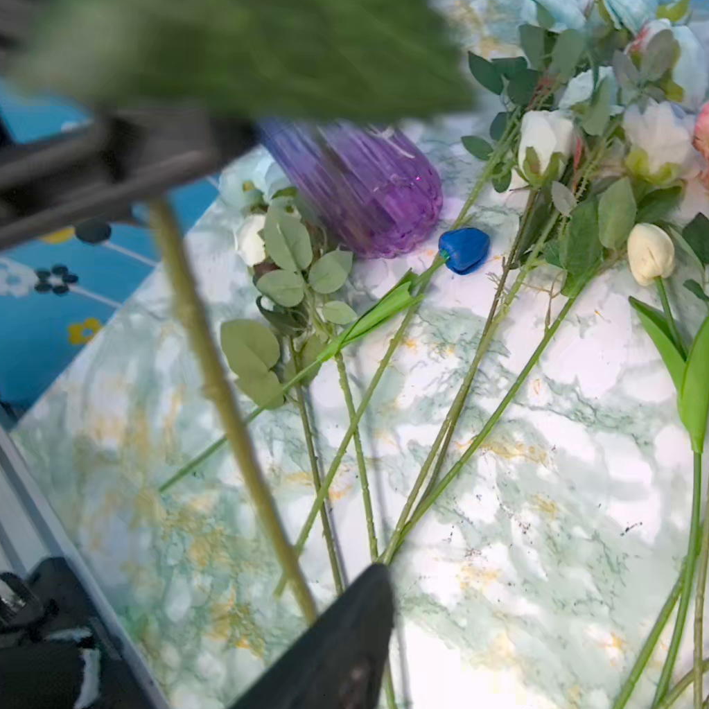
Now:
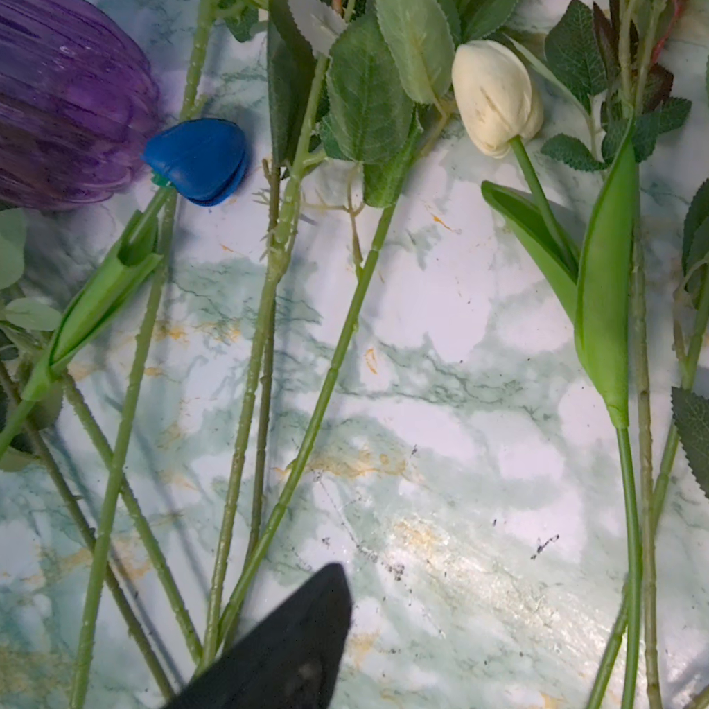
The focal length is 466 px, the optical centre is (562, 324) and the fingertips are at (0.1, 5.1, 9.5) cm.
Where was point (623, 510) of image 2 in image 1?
[689, 511]
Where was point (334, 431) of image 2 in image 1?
[501, 425]
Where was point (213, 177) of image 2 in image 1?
[469, 259]
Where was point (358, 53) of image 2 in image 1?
[581, 216]
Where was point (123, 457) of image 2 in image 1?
[360, 414]
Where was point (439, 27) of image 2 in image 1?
[631, 214]
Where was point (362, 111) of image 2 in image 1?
[576, 244]
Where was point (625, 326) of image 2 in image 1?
out of view
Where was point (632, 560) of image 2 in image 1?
[691, 544]
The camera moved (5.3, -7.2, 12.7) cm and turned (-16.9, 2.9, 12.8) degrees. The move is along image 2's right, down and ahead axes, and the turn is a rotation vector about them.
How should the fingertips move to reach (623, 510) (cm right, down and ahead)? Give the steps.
In image 1: (689, 511)
Lens distortion: small
Without the rotation = (689, 511) rotated by (16.9, -2.9, -12.8) degrees = (678, 337)
Parallax in y = 337 - 510 = -173 px
Pixels from centre = 337 - 324 = 13 px
Depth = (focal length * move down - pixels from centre * move ahead) / parallax = (466 * (-7.2) - 13 * 12.7) / (-173) = (-3355.2 - 165.1) / (-173) = -3520.3 / (-173) = 20.3 cm
Right of the camera ≈ 2.6 cm
Down from the camera ≈ 7.6 cm
From the fingertips = (right, down, depth) - fingertips = (2.6, 7.6, 20.3) - (0.1, 5.1, 9.5) = (2.5, 2.5, 10.8) cm
Is that point where the fingertips would close? no
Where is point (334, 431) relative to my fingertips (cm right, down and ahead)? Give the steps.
In image 1: (501, 425)
Lens distortion: small
Without the rotation = (501, 425) rotated by (16.9, -2.9, -12.8) degrees = (487, 301)
Parallax in x = 487 - 334 = 153 px
Pixels from centre = 487 - 562 = -75 px
Depth = (focal length * move right - pixels from centre * move ahead) / parallax = (466 * 5.3 - (-75) * 12.7) / 153 = (2469.8 - (-952.5)) / 153 = 3422.3 / 153 = 22.4 cm
Right of the camera ≈ -11.1 cm
Down from the camera ≈ 4.8 cm
From the fingertips = (right, down, depth) - fingertips = (-11.1, 4.8, 22.4) - (0.1, 5.1, 9.5) = (-11.2, -0.3, 12.9) cm
Is that point where the fingertips would close? no
